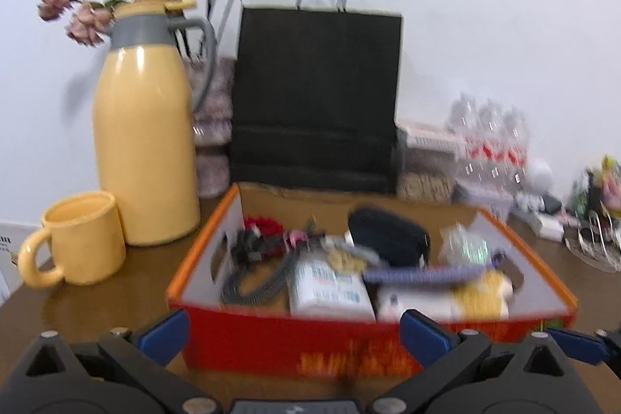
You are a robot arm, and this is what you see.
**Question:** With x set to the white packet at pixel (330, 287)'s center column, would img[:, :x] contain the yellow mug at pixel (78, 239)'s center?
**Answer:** Yes

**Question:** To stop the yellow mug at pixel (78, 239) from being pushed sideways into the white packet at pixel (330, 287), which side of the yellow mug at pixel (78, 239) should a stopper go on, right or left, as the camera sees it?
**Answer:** Right

